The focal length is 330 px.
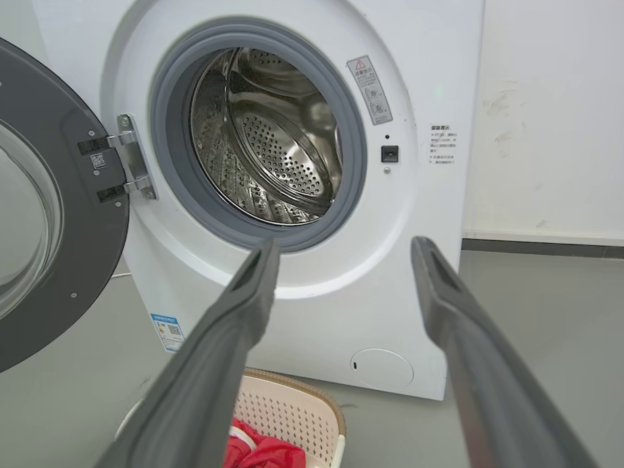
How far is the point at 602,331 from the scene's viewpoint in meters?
0.72

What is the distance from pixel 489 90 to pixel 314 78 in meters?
0.68

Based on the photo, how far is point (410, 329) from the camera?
21.28 inches

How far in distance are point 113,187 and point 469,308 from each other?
1.926 feet

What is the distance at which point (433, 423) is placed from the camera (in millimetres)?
598

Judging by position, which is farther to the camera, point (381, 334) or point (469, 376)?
point (381, 334)

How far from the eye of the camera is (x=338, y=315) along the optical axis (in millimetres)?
574

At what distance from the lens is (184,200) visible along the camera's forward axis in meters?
0.59

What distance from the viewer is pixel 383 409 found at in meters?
0.64

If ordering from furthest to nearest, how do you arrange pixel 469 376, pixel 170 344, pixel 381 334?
pixel 170 344
pixel 381 334
pixel 469 376

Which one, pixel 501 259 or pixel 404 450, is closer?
pixel 404 450

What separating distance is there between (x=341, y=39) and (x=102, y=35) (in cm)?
33.7

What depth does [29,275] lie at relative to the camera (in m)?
0.49

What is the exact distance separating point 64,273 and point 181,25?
0.39 metres

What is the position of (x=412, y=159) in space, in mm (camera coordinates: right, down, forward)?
(129, -97, 421)

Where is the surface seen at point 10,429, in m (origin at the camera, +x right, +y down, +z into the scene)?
(-0.621, 0.404, 0.705)

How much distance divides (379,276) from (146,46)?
1.543 ft

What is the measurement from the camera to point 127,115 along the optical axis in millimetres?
537

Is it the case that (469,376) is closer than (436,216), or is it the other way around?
(469,376)

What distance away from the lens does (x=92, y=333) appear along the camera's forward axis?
3.120 feet

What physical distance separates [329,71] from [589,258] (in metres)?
1.03

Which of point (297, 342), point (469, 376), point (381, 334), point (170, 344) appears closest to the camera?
point (469, 376)

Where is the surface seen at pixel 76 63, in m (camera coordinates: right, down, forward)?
(-0.345, -0.250, 0.499)
